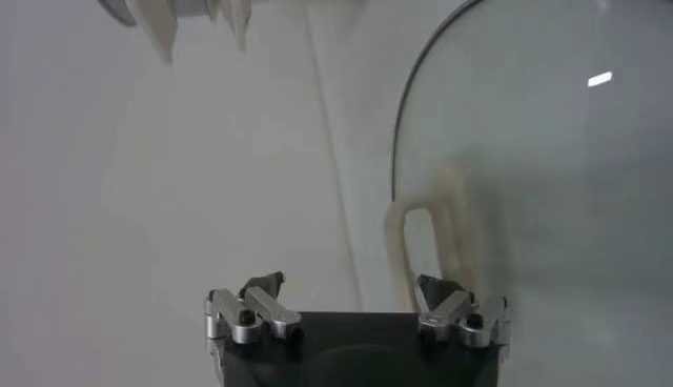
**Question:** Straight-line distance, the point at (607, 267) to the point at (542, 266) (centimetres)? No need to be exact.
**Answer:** 4 centimetres

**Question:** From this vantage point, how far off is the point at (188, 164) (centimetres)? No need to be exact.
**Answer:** 52 centimetres

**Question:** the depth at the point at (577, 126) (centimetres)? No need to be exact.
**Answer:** 16 centimetres

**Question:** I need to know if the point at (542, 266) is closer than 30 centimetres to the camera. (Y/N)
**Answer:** Y

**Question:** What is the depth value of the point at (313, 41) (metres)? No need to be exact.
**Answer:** 0.54 metres

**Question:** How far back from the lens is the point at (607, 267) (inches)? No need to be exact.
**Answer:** 6 inches

